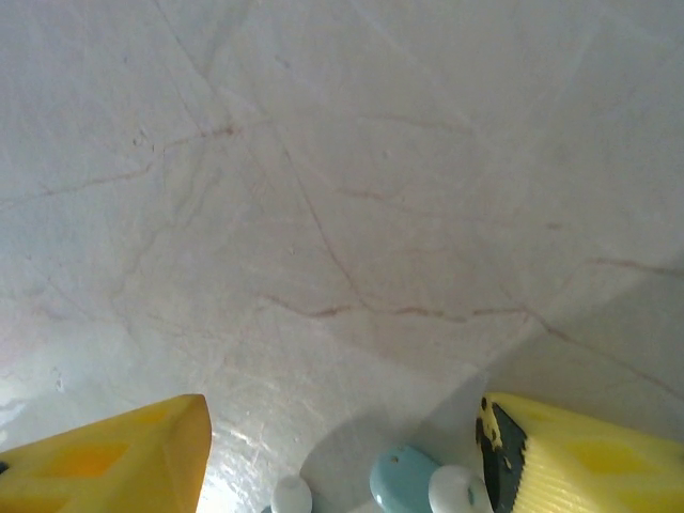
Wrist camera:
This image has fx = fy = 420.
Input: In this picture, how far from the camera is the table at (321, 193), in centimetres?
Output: 10.0cm
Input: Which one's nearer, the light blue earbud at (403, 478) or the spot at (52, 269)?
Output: The light blue earbud at (403, 478)
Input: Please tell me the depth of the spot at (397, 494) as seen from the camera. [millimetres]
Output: 96mm
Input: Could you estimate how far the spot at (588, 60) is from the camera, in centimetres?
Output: 6.9cm
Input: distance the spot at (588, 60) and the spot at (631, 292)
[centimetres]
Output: 4.1cm
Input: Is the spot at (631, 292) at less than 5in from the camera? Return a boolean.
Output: True
